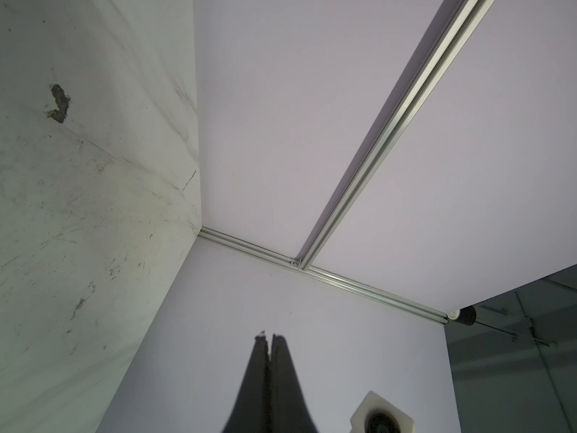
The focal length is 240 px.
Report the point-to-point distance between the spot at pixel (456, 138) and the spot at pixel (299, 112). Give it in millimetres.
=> 285 millimetres
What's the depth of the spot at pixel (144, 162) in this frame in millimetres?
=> 371 millimetres
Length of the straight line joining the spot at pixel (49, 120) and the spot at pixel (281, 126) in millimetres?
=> 385 millimetres
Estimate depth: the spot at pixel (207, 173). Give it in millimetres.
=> 662 millimetres
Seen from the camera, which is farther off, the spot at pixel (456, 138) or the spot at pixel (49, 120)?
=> the spot at pixel (456, 138)
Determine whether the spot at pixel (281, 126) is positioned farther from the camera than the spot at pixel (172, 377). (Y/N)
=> N
